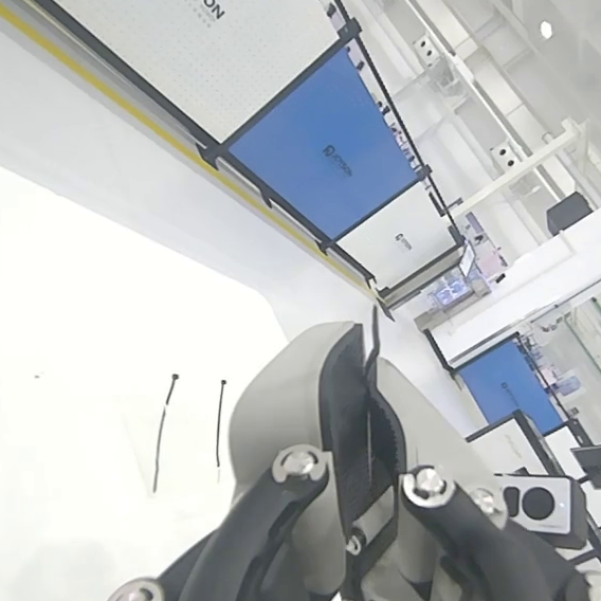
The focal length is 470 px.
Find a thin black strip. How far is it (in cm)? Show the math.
Pixel: (348, 30)
Edge pixels: (223, 146), (357, 24)
Apparent size = √((357 − 223)² + (146 − 24)²) = 181 px
Physical size ≈ 77.5 cm
Depth = focal length × physical size / apparent size = 470 × 77.5 / 181 = 201.2 cm
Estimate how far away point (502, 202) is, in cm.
461.4
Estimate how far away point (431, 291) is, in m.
3.720
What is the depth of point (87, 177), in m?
1.398
